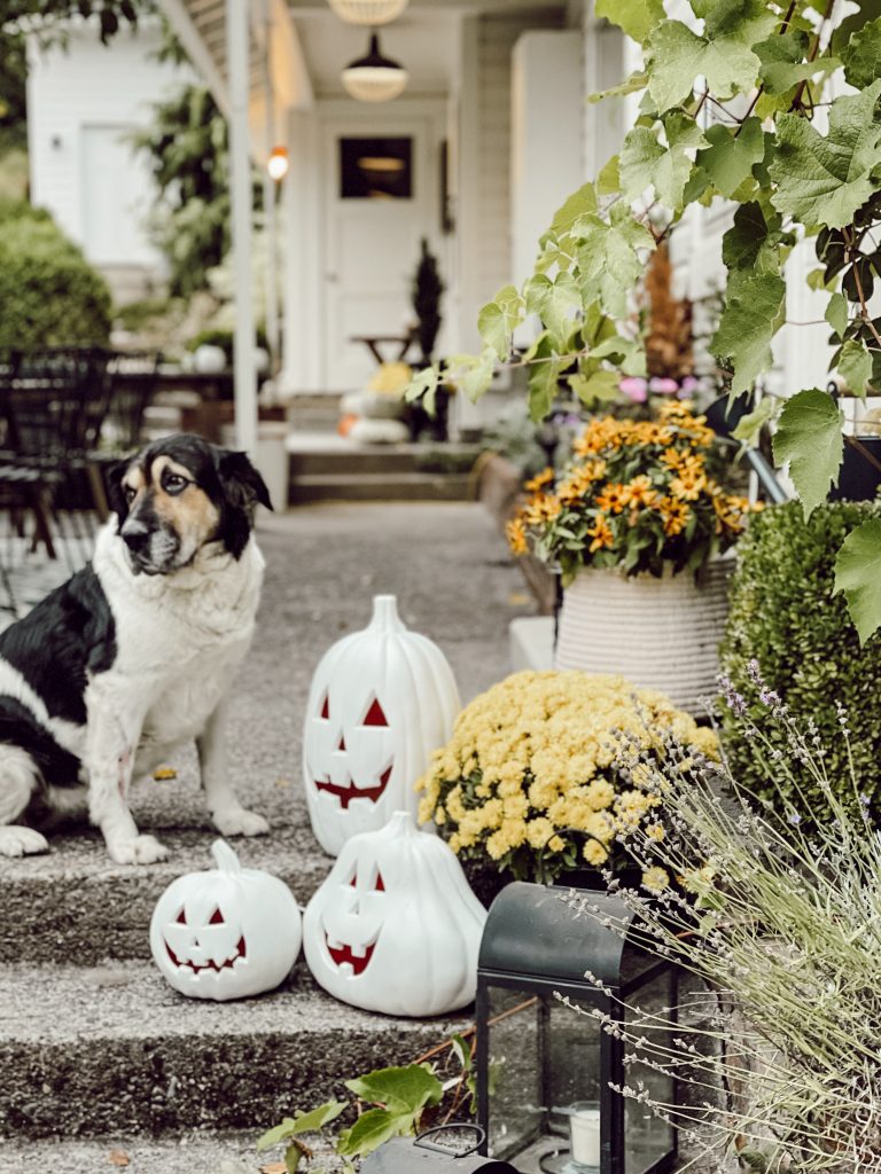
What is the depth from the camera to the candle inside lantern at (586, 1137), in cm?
281.4
